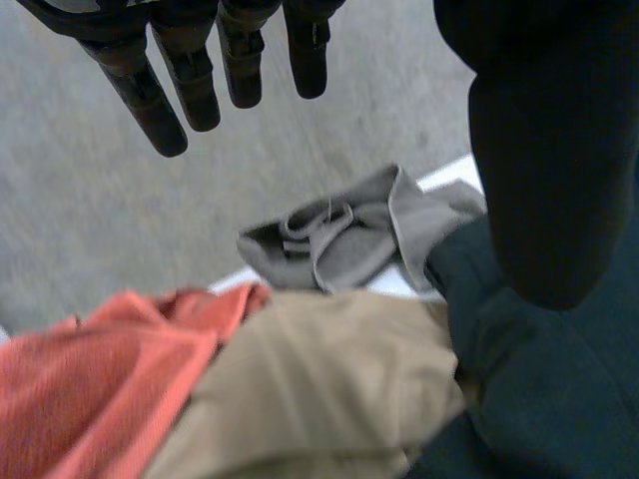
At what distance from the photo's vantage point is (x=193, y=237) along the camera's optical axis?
68.5cm

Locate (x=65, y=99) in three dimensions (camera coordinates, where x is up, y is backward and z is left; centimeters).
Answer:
(21.0, -56.7, 37.2)

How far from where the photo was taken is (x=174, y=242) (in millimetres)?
677

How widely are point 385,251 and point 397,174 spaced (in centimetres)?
11.5

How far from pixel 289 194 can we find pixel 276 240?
9.27 inches

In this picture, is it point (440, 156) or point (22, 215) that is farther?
point (440, 156)

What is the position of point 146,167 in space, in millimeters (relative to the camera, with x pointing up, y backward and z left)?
(122, -629, 281)

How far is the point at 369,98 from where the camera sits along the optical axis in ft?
2.388

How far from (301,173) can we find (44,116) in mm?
402

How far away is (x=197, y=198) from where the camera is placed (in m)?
0.671

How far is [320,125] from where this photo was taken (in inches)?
27.95

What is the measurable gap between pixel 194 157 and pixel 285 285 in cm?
32.2

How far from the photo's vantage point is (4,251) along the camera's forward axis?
0.594m

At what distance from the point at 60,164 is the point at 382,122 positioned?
549 millimetres

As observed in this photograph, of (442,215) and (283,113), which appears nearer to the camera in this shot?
(442,215)

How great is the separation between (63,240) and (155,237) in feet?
0.447

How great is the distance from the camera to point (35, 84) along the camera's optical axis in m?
0.551

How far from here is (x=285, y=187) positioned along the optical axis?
0.718 meters

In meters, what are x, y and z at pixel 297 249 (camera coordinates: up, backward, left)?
(-0.009, -0.492, 0.029)

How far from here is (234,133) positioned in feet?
2.174
